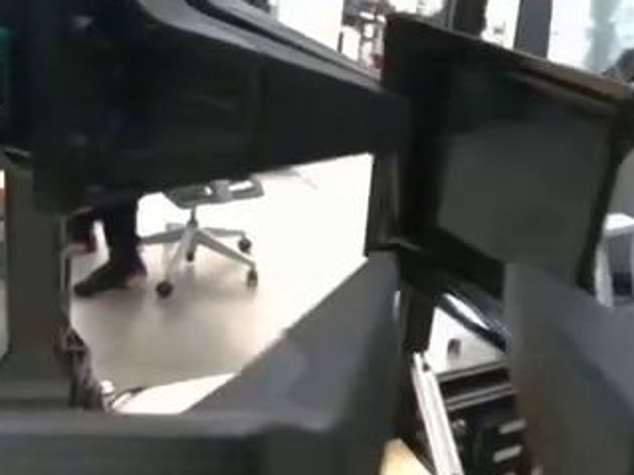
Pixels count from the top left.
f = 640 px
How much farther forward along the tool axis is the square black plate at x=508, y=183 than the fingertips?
I'd say 2.3 cm.

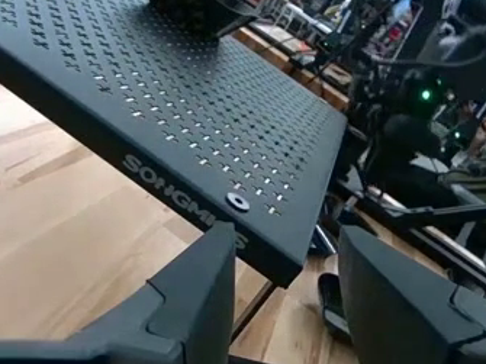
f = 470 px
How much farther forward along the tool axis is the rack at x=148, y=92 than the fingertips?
I'd say 10.6 cm.

